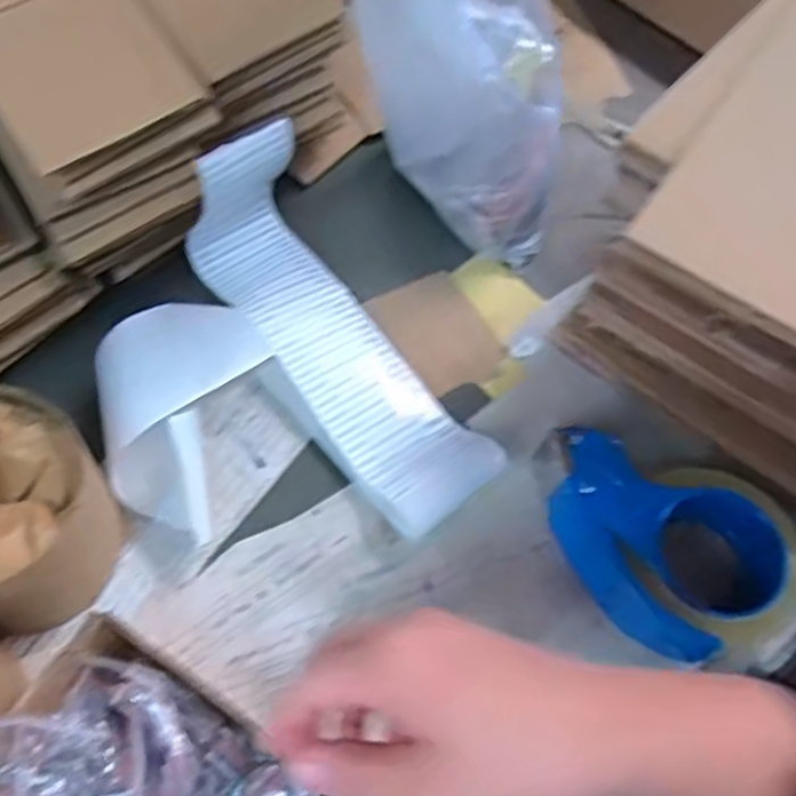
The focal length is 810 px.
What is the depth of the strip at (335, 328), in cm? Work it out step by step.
Edge pixels: (214, 148), (450, 514)
True size ≈ 31.0 cm
Size in the image = sqrt((450 - 214)^2 + (514 - 148)^2) = 435 px
Depth = focal length * true size / size in the image = 810 * 31.0 / 435 = 57.7 cm
